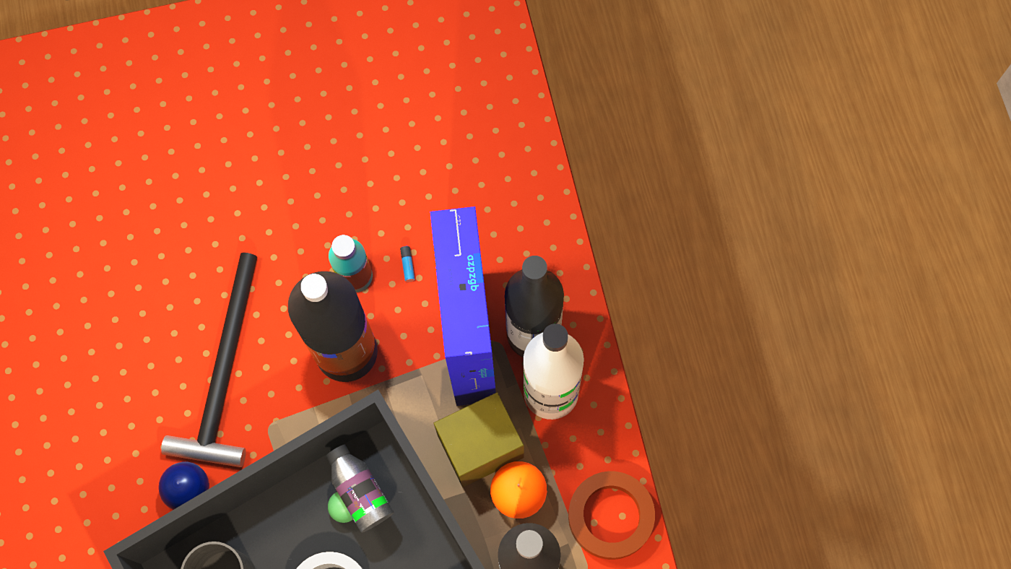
Input: From the camera, how far is the ball at x=182, y=484? Tell me briefly.
Output: The ball at x=182, y=484 lies at roughly 182cm from the camera.
Input: What's the camera's distance to point x=426, y=546? Tell me briefly.
Output: Measured from the camera, point x=426, y=546 is 185cm away.
Input: From where this photo was taken, how far away is the bottle at x=552, y=372? Answer in a sentence.
Output: In camera coordinates, the bottle at x=552, y=372 has a depth of 170cm.
Input: Camera-to-point x=756, y=349 range? Tell me briefly.
Output: The photo places point x=756, y=349 at a depth of 281cm.
